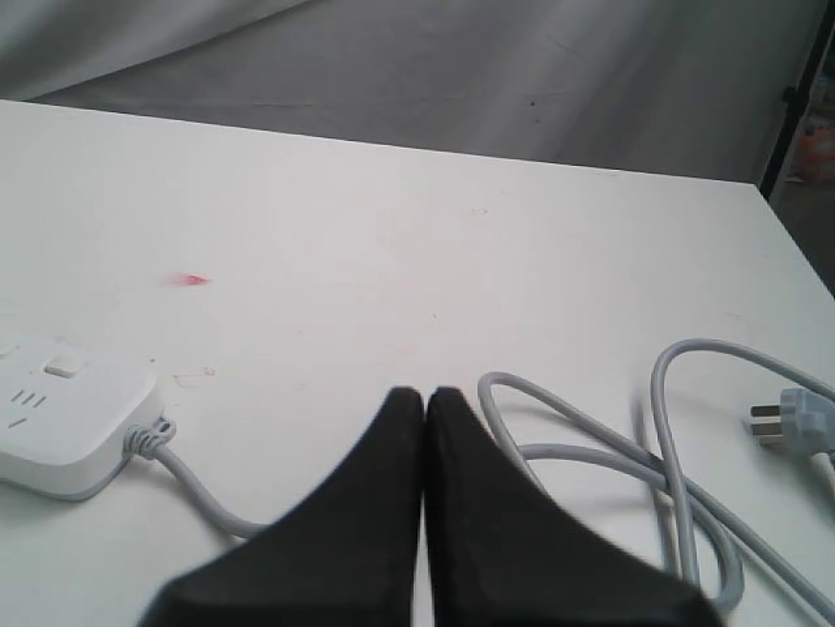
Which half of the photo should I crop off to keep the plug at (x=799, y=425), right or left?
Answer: Left.
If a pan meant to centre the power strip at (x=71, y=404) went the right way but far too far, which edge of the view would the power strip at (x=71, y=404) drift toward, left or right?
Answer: Right.
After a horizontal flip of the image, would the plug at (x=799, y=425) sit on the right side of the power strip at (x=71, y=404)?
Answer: No.
